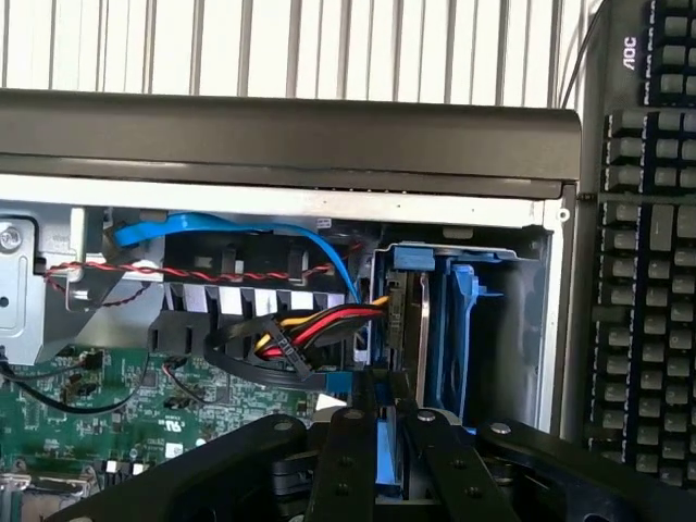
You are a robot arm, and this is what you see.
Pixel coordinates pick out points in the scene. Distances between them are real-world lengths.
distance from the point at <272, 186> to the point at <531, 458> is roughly 5.0in
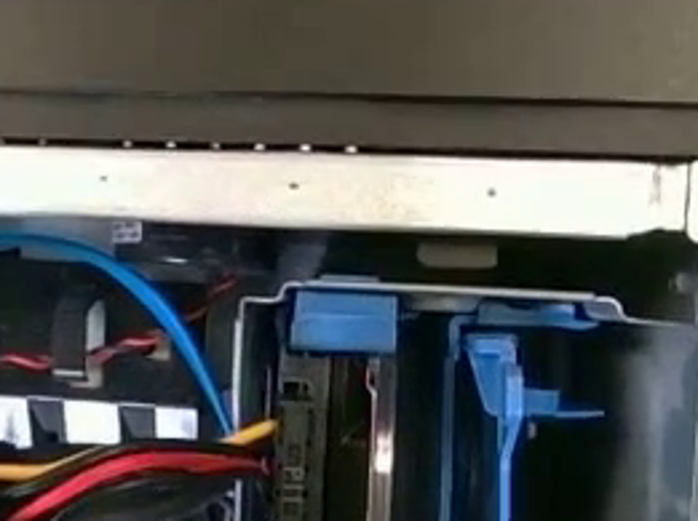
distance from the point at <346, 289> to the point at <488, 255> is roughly 0.9in
